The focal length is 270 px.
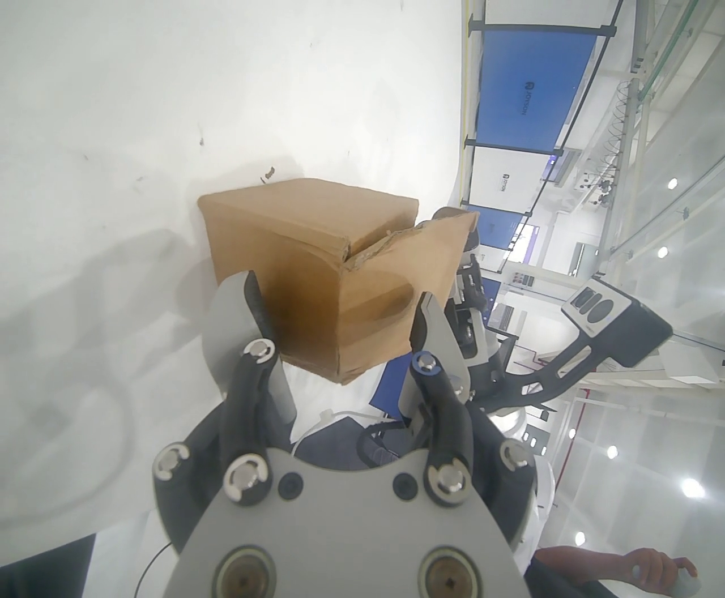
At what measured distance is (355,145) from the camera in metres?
0.227

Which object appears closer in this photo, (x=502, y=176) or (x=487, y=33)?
(x=487, y=33)

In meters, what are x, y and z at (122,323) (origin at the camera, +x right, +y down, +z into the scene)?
(-0.098, 0.010, 0.111)

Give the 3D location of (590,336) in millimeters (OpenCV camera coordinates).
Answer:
(150, 24, 164)

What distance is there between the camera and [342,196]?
14.7cm

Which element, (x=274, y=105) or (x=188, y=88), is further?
(x=274, y=105)

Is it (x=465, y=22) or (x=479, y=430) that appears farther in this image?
(x=465, y=22)

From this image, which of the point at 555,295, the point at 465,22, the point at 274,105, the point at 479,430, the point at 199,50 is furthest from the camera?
the point at 555,295

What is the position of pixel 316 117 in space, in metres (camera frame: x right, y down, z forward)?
(-0.024, -0.119, 0.175)

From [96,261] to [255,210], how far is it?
0.204ft

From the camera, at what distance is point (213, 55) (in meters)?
0.107

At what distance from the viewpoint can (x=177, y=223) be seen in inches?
4.69

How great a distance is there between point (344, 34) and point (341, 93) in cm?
3.4

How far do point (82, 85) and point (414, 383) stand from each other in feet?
0.470

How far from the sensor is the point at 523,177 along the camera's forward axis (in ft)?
12.174

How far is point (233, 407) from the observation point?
2.91 inches

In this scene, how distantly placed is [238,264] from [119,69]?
8.0 cm

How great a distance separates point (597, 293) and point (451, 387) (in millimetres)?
172

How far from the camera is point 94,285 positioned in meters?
0.098

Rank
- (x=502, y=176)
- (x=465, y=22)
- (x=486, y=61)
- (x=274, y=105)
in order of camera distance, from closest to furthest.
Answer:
(x=274, y=105), (x=465, y=22), (x=486, y=61), (x=502, y=176)

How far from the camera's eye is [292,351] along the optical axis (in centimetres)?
13.2

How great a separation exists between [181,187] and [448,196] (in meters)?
0.653

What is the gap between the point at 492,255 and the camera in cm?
571.2
